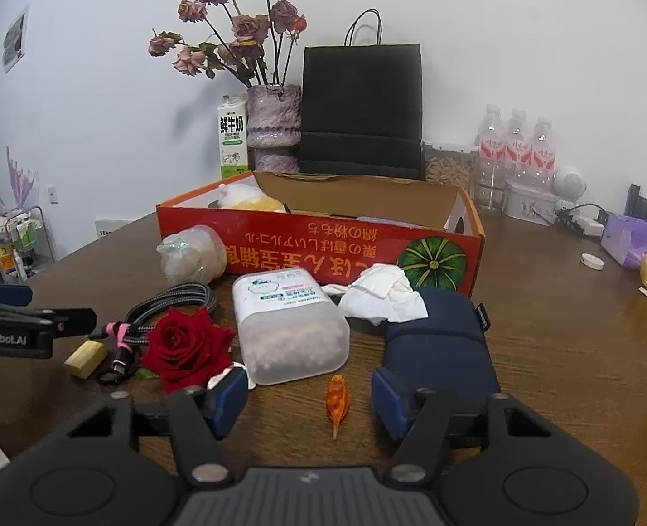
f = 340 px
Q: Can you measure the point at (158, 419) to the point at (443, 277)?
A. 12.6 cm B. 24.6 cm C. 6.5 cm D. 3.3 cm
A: B
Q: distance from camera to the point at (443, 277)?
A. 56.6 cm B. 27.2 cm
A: B
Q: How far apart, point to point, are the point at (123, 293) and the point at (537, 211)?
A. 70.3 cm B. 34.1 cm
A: A
